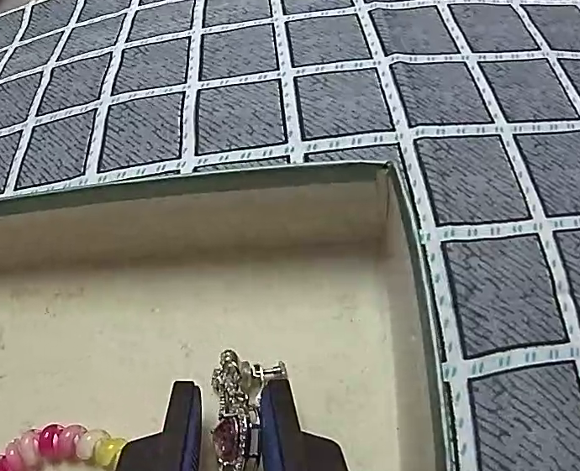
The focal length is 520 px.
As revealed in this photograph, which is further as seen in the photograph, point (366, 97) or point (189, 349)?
point (366, 97)

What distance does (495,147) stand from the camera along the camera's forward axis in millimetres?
173

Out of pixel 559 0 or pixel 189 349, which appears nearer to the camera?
pixel 189 349

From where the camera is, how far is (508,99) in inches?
7.33

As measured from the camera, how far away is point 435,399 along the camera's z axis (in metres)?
0.098

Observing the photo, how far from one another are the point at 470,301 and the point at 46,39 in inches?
10.18

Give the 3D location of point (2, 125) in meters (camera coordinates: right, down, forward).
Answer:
(-0.136, -0.055, 0.217)

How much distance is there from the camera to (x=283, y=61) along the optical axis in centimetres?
21.1

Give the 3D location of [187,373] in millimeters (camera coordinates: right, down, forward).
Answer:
(-28, 38, 137)

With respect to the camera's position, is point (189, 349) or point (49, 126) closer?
point (189, 349)

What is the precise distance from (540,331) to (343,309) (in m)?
0.059

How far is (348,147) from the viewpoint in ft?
0.588

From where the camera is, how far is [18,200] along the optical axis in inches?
5.56

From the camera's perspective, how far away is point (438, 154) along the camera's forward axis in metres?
0.174

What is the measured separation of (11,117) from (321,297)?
17.7 cm

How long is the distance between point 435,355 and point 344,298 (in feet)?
0.152

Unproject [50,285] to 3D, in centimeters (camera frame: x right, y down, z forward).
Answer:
(-7.8, 1.6, 15.7)

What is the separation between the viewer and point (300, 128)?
187mm

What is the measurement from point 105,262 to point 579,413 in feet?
0.488

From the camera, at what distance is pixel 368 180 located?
5.10 inches

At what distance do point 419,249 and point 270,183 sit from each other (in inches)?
1.66

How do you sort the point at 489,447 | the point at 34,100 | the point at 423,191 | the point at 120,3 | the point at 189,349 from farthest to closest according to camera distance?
the point at 120,3 → the point at 34,100 → the point at 423,191 → the point at 189,349 → the point at 489,447

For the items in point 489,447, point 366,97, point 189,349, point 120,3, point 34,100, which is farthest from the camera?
point 120,3
